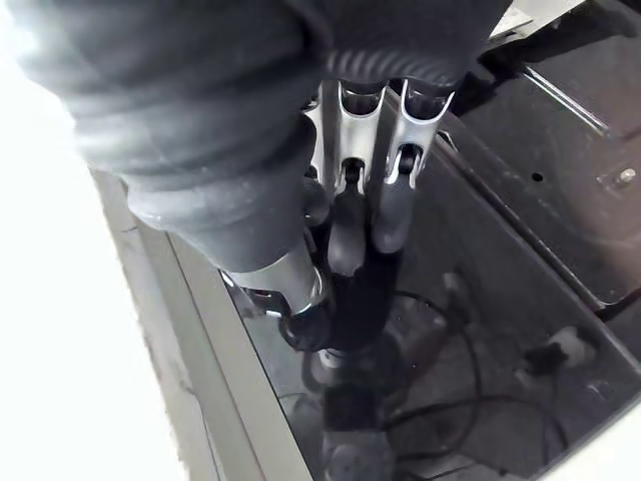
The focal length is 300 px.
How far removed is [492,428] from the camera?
0.12 meters

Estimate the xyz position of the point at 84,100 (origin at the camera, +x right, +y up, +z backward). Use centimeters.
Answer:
(-2.7, 1.8, -3.6)

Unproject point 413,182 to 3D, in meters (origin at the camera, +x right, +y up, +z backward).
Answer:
(0.036, 0.024, -0.109)

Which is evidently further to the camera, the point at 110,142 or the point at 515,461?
the point at 515,461

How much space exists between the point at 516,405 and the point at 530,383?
11 millimetres

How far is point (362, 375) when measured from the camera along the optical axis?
0.12 meters

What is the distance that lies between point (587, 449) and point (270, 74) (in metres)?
0.16

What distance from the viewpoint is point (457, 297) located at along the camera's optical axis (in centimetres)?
13.6

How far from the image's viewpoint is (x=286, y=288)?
7.5 cm

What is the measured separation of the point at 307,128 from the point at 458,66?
3.4 cm

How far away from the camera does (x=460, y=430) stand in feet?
0.39

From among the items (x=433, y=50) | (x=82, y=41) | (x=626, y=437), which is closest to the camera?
(x=82, y=41)

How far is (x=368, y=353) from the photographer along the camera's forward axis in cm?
12.3

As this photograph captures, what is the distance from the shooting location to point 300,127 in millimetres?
51

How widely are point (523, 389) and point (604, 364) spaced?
1.36 inches

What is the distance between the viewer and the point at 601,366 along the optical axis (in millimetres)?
121

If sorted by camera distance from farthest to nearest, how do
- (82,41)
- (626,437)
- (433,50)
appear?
(626,437) → (433,50) → (82,41)

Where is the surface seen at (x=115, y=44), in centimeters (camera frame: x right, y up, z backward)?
(-2.2, 2.3, -3.3)

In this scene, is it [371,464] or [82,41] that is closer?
[82,41]

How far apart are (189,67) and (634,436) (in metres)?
0.17

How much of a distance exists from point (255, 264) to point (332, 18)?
0.05 m

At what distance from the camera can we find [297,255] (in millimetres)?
70

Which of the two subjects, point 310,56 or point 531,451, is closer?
point 310,56
